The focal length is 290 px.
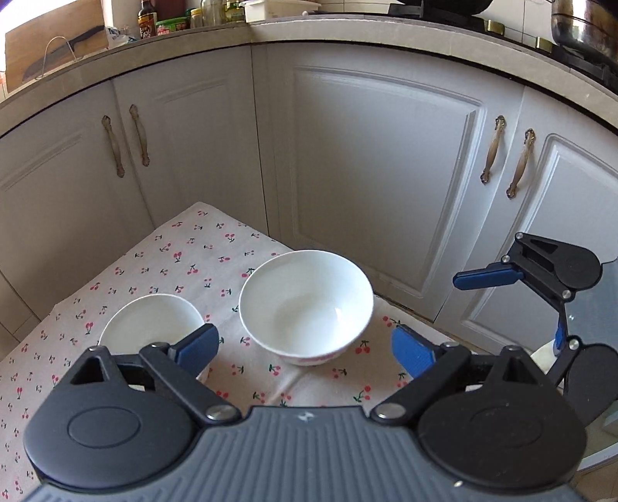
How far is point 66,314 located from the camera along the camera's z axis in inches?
10.69

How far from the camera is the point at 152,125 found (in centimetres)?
50.5

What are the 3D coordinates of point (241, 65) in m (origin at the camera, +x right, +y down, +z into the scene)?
(-0.164, -0.497, 0.601)

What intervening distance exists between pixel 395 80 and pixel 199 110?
17.38 inches

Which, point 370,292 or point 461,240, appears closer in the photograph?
point 370,292

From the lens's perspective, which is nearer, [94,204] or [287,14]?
[94,204]

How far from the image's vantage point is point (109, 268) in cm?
32.9

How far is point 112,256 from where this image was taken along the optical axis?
1.850ft

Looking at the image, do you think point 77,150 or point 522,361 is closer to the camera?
point 522,361

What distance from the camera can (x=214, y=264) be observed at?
335 mm

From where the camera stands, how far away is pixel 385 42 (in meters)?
0.379

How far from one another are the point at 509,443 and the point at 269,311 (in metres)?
0.244

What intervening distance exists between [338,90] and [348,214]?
32.9cm

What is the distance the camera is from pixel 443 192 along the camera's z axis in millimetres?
548

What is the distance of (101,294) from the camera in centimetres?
29.9

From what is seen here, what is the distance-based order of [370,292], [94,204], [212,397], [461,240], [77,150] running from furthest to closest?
[461,240] > [94,204] > [77,150] > [370,292] > [212,397]

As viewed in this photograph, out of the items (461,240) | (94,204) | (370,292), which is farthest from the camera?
(461,240)

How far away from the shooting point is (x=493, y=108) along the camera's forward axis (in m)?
0.374

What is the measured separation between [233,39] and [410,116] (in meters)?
0.426

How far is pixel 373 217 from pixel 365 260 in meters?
0.157

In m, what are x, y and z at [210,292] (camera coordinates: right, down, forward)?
(-0.106, 0.037, 0.306)

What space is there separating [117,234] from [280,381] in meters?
0.543

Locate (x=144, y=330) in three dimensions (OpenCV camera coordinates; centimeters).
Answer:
(-15.3, 6.8, 23.7)
